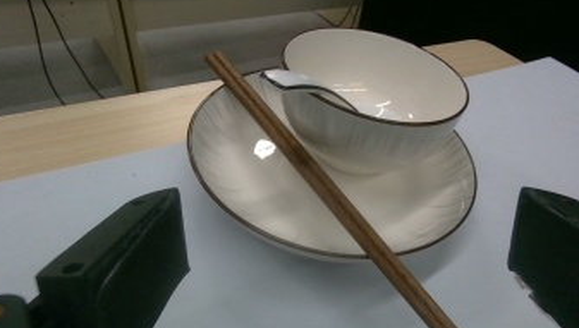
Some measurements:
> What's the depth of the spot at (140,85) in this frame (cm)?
Its depth is about 139.8 cm.
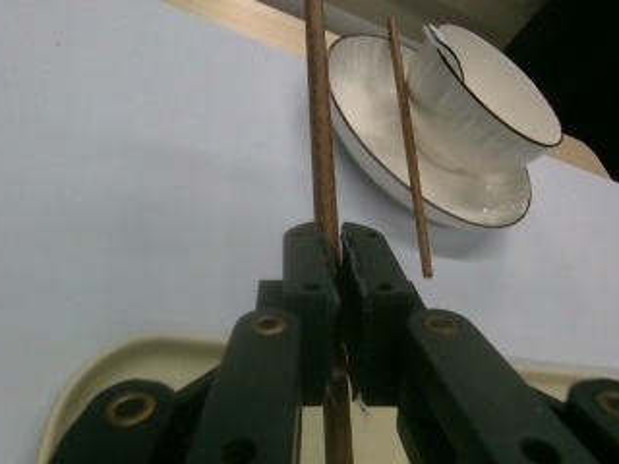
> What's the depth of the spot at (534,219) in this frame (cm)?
Its depth is about 36.4 cm.
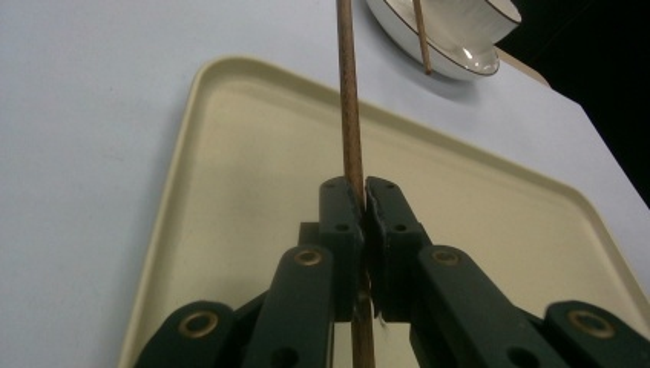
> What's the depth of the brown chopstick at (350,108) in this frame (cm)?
Its depth is about 12.0 cm.
